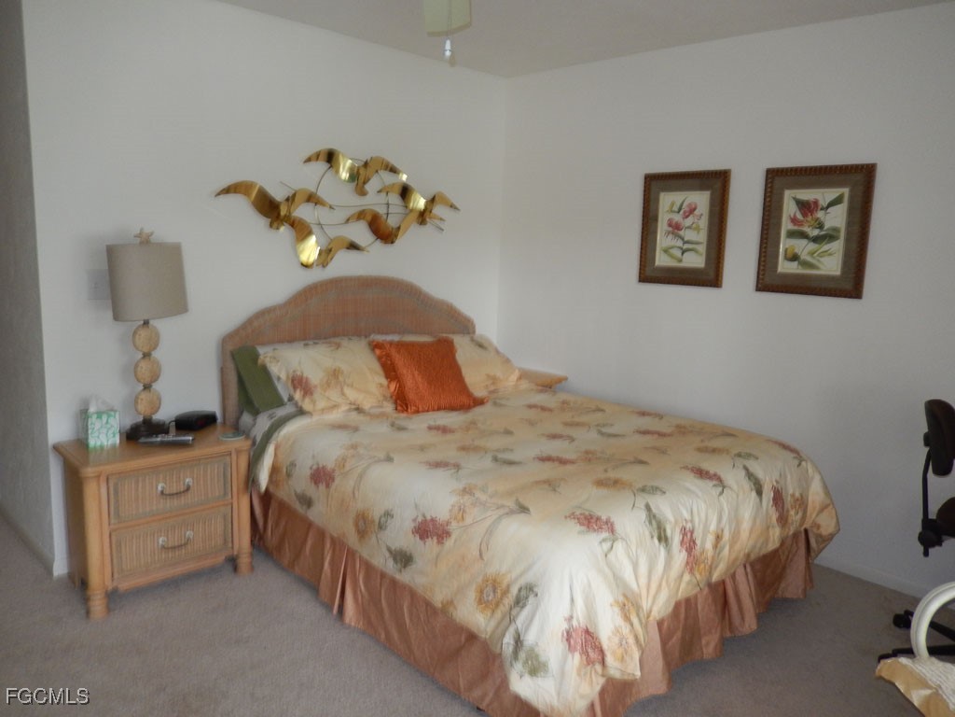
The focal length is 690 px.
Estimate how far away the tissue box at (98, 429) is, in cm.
274.5
